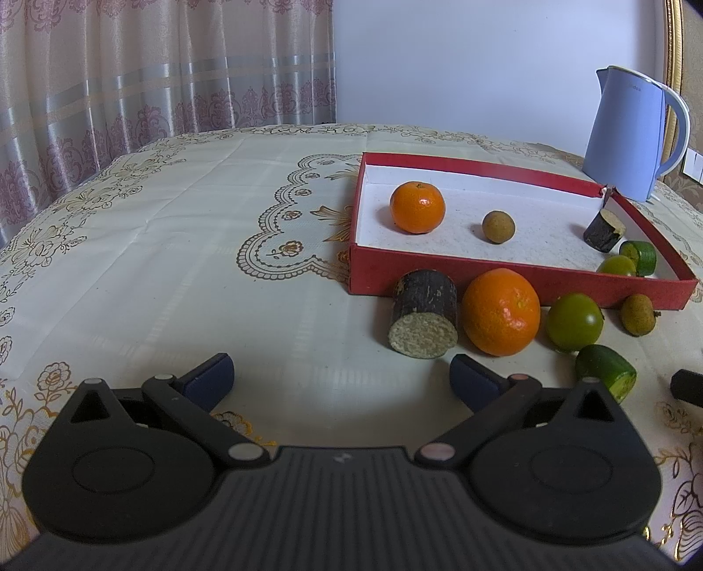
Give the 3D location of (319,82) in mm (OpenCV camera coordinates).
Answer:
(-96, -789, 1149)

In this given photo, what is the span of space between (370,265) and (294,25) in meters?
1.188

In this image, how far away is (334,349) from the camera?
163 millimetres

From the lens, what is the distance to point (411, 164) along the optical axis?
31.8 centimetres

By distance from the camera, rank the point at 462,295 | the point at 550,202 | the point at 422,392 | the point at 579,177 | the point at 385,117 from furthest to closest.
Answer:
the point at 385,117 → the point at 579,177 → the point at 550,202 → the point at 462,295 → the point at 422,392

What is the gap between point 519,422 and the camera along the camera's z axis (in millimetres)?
74

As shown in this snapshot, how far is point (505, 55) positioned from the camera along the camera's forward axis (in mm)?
810

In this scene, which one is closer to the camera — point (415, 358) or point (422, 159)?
point (415, 358)

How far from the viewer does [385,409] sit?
0.135 m

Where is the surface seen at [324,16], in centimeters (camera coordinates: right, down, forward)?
(-7.4, -102.5, 97.6)

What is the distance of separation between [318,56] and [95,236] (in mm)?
1179

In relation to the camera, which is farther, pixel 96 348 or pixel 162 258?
pixel 162 258

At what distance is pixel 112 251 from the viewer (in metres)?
0.240

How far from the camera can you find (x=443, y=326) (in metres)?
0.143

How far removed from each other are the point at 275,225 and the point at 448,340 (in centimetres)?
17.6

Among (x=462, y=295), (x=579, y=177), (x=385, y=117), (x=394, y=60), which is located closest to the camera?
(x=462, y=295)

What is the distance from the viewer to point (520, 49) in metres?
0.770

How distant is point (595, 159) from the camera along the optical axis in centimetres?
42.4

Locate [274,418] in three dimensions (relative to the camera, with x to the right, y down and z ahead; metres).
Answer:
(-0.030, 0.060, 0.130)

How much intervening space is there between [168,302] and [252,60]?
37.55 inches

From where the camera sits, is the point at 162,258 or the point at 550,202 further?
the point at 550,202

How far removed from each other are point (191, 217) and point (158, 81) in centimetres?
64.0

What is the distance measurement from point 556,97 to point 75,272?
1280 millimetres
